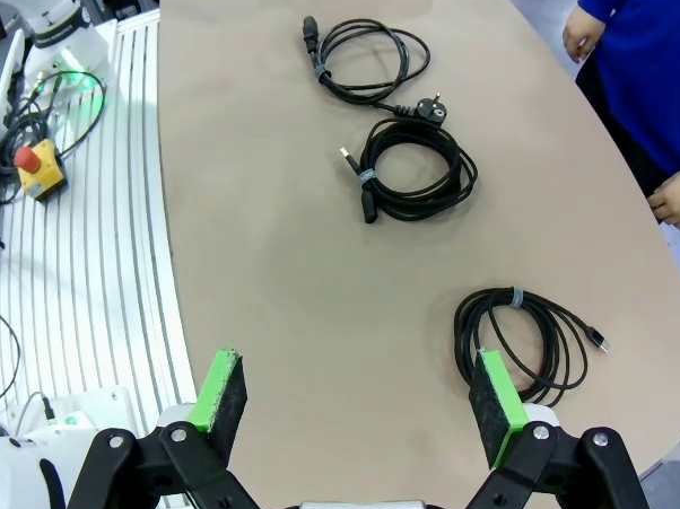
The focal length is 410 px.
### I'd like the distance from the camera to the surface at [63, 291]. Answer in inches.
21.5 in

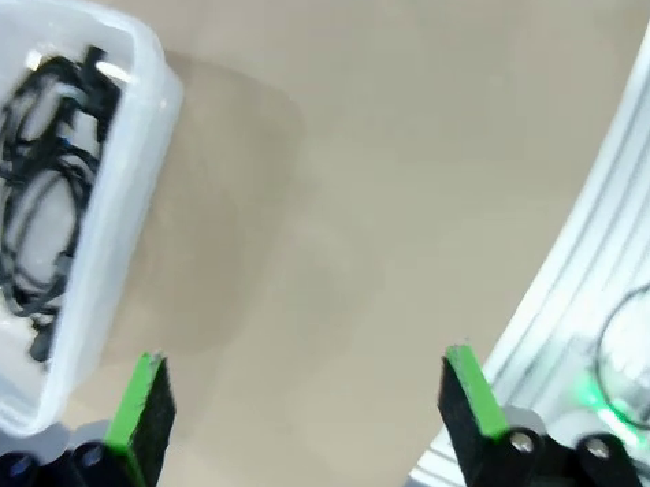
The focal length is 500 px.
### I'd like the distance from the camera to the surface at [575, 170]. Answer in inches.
14.7 in

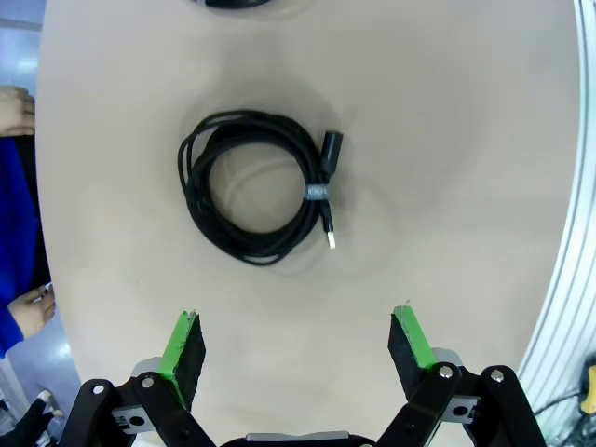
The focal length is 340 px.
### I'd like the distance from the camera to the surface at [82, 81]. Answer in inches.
11.9 in

